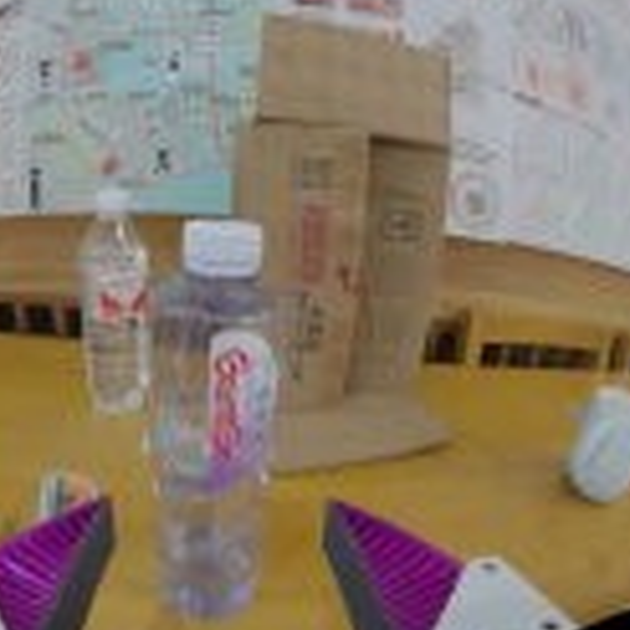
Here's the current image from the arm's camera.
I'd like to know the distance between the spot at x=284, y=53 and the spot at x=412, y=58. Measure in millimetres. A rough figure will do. 137
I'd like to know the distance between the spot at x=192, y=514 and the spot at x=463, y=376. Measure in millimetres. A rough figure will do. 524
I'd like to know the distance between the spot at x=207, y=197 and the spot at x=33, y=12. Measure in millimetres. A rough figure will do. 419
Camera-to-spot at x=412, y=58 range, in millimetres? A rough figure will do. 400
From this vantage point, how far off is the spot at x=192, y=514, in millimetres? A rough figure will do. 198
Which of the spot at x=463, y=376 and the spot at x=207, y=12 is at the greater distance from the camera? spot at x=463, y=376
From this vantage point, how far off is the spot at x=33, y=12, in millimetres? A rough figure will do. 458
